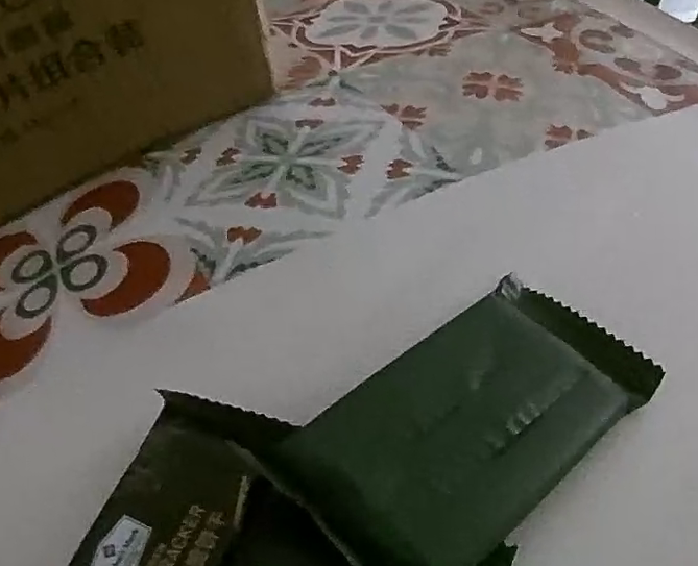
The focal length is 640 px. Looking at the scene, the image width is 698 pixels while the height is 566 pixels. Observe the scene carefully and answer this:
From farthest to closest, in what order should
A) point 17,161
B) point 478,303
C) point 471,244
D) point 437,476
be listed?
point 17,161, point 471,244, point 478,303, point 437,476

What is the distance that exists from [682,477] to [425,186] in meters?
0.122

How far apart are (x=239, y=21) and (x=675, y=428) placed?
0.670 ft

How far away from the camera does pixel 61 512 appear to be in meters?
0.145

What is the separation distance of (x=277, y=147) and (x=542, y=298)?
12.3 centimetres

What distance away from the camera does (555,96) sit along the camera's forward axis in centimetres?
24.7

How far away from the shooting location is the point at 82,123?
233 millimetres

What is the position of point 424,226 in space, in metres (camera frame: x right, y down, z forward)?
(0.023, -0.018, 0.198)

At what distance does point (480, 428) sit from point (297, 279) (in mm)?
79

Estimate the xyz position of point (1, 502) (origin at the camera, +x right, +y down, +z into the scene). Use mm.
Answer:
(-95, 55, 149)

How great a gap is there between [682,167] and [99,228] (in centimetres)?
21.0

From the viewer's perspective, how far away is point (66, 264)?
215 millimetres

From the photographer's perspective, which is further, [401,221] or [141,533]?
[401,221]

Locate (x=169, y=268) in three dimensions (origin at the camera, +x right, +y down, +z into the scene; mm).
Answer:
(-57, -6, 202)

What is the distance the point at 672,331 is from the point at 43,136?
225 millimetres

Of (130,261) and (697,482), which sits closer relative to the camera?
(697,482)

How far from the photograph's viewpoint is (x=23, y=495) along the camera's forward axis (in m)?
0.150

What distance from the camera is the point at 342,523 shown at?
11.4 centimetres

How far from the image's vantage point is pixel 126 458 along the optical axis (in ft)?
0.504

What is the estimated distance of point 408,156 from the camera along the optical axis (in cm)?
22.5

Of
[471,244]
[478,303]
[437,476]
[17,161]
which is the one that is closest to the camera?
[437,476]

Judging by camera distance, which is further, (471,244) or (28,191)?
(28,191)

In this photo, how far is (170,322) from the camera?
18.5cm
